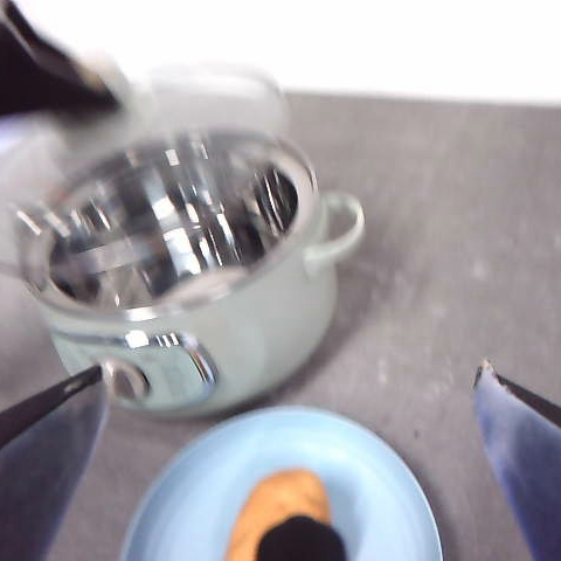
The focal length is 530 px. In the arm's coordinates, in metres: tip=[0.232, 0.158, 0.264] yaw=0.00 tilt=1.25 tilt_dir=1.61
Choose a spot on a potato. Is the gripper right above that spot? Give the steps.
Potato: pixel (277, 508)
Going straight down, the gripper lands: below the picture
Gap right in the picture: about -0.030 m
Gap up in the picture: about 0.065 m
Picture right, in the arm's axes = (cos(yaw), sin(yaw)) = (cos(0.00), sin(0.00)) = (1.000, 0.000)
Picture up, in the arm's axes = (-sin(yaw), cos(yaw)) = (0.000, 1.000)
Move = gap right * picture right + gap up * picture up = -0.030 * (1.000, 0.000) + 0.065 * (0.000, 1.000) = (-0.030, 0.065) m
Goal = tip + move = (0.232, 0.158) + (-0.030, 0.065) = (0.202, 0.223) m
Distance to move = sqrt((-0.030)^2 + 0.065^2) = 0.072 m
Lined up (within 0.02 m)? 0.072 >= 0.02, so no
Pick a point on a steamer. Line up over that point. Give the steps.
Steamer: pixel (202, 317)
Going straight down, the gripper lands: below the picture
Gap right in the picture: about -0.073 m
Gap up in the picture: about 0.161 m
Picture right, in the arm's axes = (cos(yaw), sin(yaw)) = (cos(0.00), sin(0.00)) = (1.000, 0.000)
Picture up, in the arm's axes = (-sin(yaw), cos(yaw)) = (0.000, 1.000)
Move = gap right * picture right + gap up * picture up = -0.073 * (1.000, 0.000) + 0.161 * (0.000, 1.000) = (-0.073, 0.161) m
Goal = tip + move = (0.232, 0.158) + (-0.073, 0.161) = (0.159, 0.319) m
Distance to move = sqrt((-0.073)^2 + 0.161^2) = 0.177 m
Lined up to begin with (within 0.02 m)? 0.177 >= 0.02, so no
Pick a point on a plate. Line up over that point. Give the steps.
Plate: pixel (376, 469)
Going straight down, the gripper lands: below the picture
Gap right in the picture: about 0.033 m
Gap up in the picture: about 0.112 m
Picture right, in the arm's axes = (cos(yaw), sin(yaw)) = (cos(0.00), sin(0.00)) = (1.000, 0.000)
Picture up, in the arm's axes = (-sin(yaw), cos(yaw)) = (0.000, 1.000)
Move = gap right * picture right + gap up * picture up = 0.033 * (1.000, 0.000) + 0.112 * (0.000, 1.000) = (0.033, 0.112) m
Goal = tip + move = (0.232, 0.158) + (0.033, 0.112) = (0.265, 0.270) m
Distance to move = sqrt(0.033^2 + 0.112^2) = 0.117 m
Lined up to begin with (within 0.02 m)? 0.117 >= 0.02, so no
